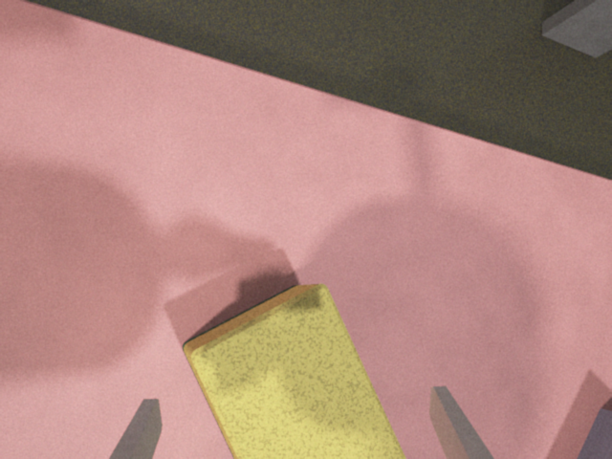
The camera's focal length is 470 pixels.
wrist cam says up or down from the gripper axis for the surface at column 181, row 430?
Down.
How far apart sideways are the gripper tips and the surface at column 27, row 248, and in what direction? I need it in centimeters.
11.0 cm to the left.
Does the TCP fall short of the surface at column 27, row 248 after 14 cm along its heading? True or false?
False.
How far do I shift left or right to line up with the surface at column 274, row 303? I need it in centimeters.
0.8 cm to the left.
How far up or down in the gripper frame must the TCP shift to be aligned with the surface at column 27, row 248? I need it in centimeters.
2.4 cm up.
